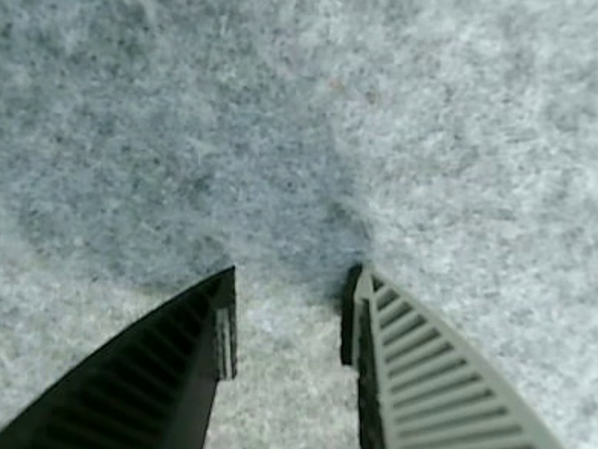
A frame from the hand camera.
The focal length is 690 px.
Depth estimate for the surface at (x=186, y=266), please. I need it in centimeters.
It's 12.1 centimeters away.
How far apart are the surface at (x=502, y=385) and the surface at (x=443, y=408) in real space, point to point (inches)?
Just about 0.4 inches.
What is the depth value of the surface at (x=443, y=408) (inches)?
The depth is 3.6 inches.
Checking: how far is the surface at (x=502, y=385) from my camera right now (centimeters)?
The surface at (x=502, y=385) sits about 9.6 centimeters away.
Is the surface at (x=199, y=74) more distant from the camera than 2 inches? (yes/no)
Yes
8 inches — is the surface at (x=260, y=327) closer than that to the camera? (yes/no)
Yes
